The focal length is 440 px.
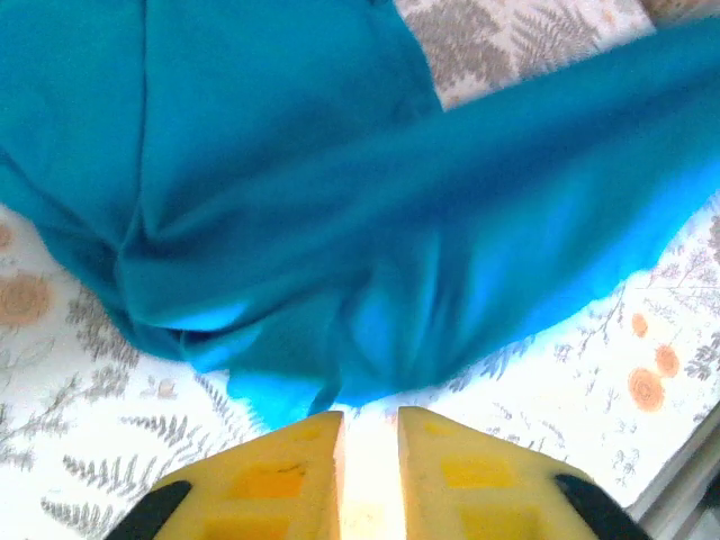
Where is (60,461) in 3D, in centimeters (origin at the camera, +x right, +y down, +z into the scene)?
(-15.4, 9.7, 21.9)

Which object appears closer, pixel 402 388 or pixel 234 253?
pixel 234 253

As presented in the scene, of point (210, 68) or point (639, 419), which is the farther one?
point (639, 419)

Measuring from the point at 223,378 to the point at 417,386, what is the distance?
12.5cm

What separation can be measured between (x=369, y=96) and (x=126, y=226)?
19.9cm

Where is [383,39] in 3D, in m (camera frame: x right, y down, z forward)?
(0.016, -0.188, 0.354)

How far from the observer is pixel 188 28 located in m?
0.277

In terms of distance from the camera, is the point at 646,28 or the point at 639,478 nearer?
the point at 639,478

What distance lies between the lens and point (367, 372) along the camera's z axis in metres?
0.269

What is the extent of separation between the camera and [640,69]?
262 mm

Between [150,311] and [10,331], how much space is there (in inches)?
3.23

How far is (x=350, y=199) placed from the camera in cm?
25.4

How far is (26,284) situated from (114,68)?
13.0cm

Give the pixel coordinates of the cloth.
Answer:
(338, 225)

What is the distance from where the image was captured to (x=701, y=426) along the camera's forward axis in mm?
370

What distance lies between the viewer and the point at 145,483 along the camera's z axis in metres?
0.229

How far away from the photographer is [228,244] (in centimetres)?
24.3

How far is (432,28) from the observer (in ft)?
1.329
